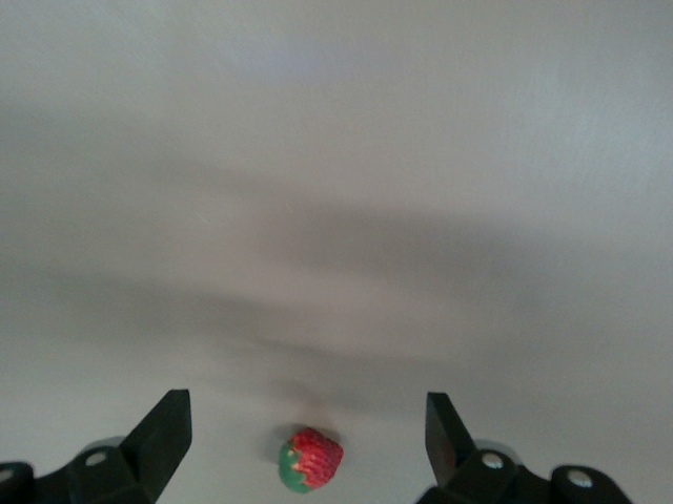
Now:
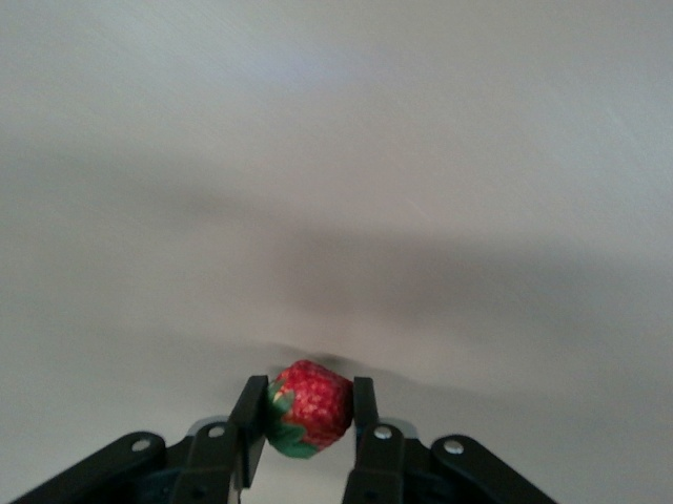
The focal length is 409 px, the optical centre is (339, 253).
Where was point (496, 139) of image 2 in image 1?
[247, 155]
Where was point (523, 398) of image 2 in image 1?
[291, 355]
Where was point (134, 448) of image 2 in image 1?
on the gripper
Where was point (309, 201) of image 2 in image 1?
[103, 201]
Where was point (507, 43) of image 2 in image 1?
[248, 81]
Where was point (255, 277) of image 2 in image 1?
[65, 262]
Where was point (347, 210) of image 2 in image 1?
[135, 209]
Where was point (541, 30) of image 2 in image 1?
[273, 73]
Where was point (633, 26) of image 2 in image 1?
[342, 74]
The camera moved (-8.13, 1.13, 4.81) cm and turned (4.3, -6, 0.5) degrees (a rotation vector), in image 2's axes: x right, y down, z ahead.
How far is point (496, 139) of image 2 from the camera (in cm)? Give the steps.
Match in image 1: (247, 155)
Lens distortion: small
Without the rotation = (247, 155) rotated by (-4.3, 6, -0.5) degrees = (291, 189)
Shift in x = 291 - 496 = -205 px
Pixels from centre = 291 - 339 = -48 px
Depth = (focal length * move right - pixels from centre * move ahead) / shift = (409 * (-8.13) - (-48) * 4.81) / (-205) = (-3325.17 - (-230.88)) / (-205) = -3094.29 / (-205) = 15.1 cm
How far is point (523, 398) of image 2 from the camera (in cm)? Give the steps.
Match in image 1: (291, 355)
Lens distortion: small
Without the rotation = (291, 355) rotated by (-4.3, 6, -0.5) degrees = (335, 388)
Shift in x = 335 - 523 = -188 px
Pixels from centre = 335 - 339 = -4 px
Depth = (focal length * move right - pixels from centre * move ahead) / shift = (409 * (-8.13) - (-4) * 4.81) / (-188) = (-3325.17 - (-19.24)) / (-188) = -3305.93 / (-188) = 17.6 cm
